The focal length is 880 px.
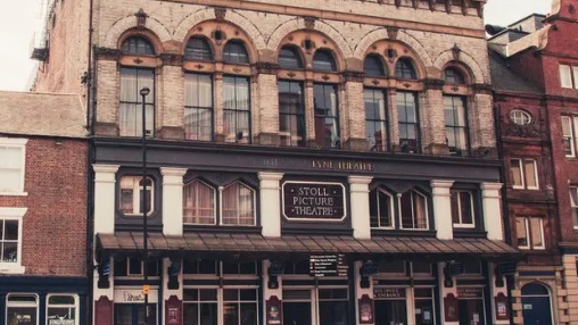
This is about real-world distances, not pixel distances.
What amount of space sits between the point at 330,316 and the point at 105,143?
11419 millimetres

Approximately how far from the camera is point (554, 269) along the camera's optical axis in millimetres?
40475

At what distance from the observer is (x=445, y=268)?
37.8 metres

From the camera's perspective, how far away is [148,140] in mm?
34000

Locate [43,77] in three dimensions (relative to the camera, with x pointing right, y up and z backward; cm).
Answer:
(-1356, 469, -4904)

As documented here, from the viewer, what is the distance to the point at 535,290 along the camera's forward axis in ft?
132

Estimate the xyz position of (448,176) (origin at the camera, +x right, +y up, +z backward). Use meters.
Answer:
(7.07, -0.63, -38.86)

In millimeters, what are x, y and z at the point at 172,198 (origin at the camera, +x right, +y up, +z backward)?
(-4475, -1375, -33986)

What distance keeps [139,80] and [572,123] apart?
21.3m

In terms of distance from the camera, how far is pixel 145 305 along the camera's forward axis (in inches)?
1176

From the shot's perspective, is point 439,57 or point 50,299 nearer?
point 50,299

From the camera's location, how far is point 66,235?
32.6 metres

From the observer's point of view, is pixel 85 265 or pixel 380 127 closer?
pixel 85 265

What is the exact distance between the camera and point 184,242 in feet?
108

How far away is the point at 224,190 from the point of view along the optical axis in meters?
35.3

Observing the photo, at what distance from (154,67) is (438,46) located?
13315mm

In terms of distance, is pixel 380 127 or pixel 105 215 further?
pixel 380 127

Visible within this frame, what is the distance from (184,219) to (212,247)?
2156mm

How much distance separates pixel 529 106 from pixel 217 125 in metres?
15.8

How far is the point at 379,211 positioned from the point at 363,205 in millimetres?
1078

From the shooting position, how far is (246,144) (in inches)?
1394
